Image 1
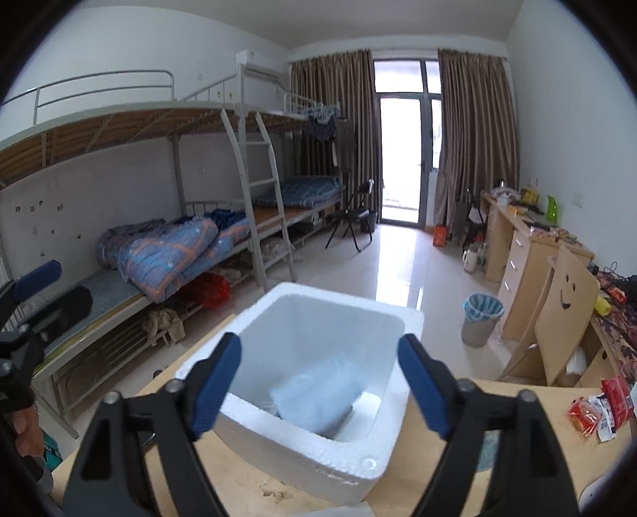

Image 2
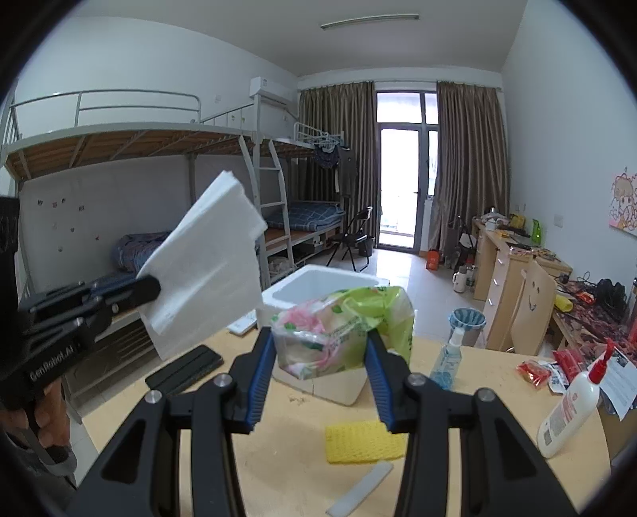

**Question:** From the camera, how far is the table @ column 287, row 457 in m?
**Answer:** 0.26 meters

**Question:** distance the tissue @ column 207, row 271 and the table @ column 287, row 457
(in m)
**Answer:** 0.27 meters

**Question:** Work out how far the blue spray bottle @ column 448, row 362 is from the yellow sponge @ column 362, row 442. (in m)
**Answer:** 0.18 meters

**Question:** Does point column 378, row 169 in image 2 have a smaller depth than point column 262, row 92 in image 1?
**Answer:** No

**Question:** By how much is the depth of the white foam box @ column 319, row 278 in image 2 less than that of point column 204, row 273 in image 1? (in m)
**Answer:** 1.25 meters

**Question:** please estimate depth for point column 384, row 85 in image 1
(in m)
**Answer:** 2.71 meters

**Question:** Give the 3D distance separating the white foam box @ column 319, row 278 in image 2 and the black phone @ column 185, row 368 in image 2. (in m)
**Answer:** 0.32 meters

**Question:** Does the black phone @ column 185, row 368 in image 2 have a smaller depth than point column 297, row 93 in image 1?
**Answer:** Yes

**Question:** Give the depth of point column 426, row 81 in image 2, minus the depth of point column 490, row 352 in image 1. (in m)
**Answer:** 1.36 meters

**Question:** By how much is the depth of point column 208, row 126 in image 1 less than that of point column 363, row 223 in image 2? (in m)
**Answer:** 1.37 meters

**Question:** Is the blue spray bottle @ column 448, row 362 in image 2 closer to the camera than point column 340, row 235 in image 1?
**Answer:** Yes

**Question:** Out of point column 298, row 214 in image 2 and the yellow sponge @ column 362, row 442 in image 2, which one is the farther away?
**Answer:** Point column 298, row 214 in image 2

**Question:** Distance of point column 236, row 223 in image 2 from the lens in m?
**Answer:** 0.17 meters

